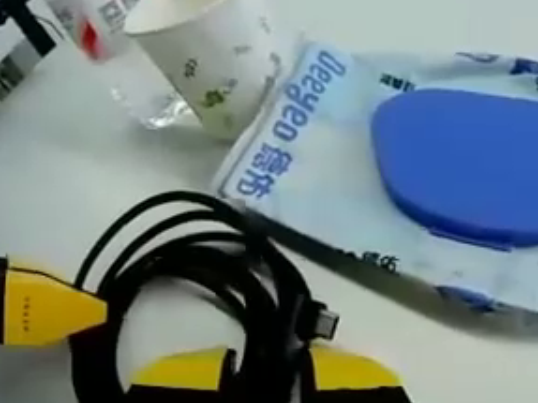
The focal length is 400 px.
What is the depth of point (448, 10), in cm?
22.4
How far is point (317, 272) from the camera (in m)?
0.148
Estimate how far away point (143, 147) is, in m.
0.253
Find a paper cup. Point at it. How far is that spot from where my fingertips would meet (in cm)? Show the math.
Where the fingertips would meet: at (296, 336), depth ≈ 12.8 cm
Paper cup: at (201, 27), depth ≈ 15.6 cm
Forward = object depth − fingertip depth = 15.6 − 12.8 = 2.8 cm
Right of the fingertips ≈ -3.7 cm
Down from the fingertips ≈ -11.7 cm
Distance = √(forward² + right² + down²) = √(2.8² + (-3.7)² + (-11.7)²) = 12.6 cm
